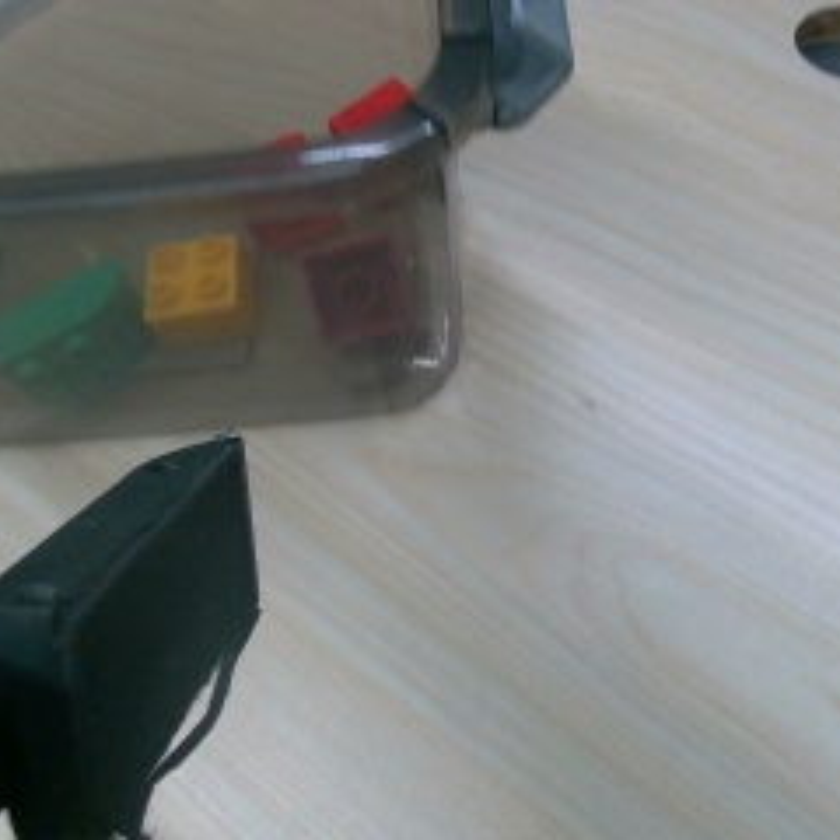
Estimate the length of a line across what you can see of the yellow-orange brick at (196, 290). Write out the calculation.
True span: about 2.3 cm
Opposite edges: (150, 295), (251, 286)
Span in pixels = sqrt((251 - 150)^2 + (295 - 286)^2) = 101 px
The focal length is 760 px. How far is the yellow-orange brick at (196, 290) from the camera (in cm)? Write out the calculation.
Depth = focal length * true span / span in pixels = 760 * 2.3 / 101 = 17.3 cm
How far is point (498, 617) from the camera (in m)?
0.23
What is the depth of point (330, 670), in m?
0.22
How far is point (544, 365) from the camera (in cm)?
26.7
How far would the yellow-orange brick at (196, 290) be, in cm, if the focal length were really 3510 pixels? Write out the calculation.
Depth = focal length * true span / span in pixels = 3510 * 2.3 / 101 = 79.9 cm
